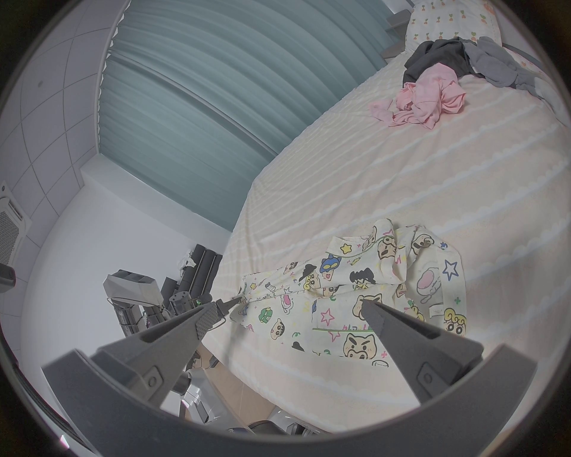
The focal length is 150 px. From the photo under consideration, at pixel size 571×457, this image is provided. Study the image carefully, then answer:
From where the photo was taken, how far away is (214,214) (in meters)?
2.26

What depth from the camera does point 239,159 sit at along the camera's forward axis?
1546 mm

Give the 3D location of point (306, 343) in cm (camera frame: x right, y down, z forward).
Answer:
(3.9, 21.4, 24.5)

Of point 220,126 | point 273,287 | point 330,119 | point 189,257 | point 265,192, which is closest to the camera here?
point 273,287

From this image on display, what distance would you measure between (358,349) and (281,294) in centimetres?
23.9

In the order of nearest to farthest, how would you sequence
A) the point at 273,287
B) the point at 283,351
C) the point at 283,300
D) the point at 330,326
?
1. the point at 330,326
2. the point at 283,351
3. the point at 283,300
4. the point at 273,287

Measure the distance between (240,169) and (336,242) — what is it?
1.63 metres

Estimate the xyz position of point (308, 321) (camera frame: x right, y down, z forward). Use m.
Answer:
(0.045, 0.180, 0.271)

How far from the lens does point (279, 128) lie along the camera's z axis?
4.181ft

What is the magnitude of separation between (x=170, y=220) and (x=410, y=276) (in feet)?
8.64

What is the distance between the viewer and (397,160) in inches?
11.43

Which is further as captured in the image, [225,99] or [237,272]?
[225,99]

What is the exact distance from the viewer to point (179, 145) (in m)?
1.42

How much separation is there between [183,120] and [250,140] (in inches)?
29.72

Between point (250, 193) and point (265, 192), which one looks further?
point (250, 193)

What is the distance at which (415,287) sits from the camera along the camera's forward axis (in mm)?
171

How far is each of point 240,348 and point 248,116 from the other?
1.62 m

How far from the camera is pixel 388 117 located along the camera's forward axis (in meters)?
0.34

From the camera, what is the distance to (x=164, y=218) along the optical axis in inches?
75.79

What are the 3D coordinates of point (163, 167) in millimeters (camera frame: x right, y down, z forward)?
(-1629, -815, 1646)

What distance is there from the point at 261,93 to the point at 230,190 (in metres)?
1.20

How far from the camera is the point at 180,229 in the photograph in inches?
80.80

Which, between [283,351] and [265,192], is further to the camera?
[265,192]
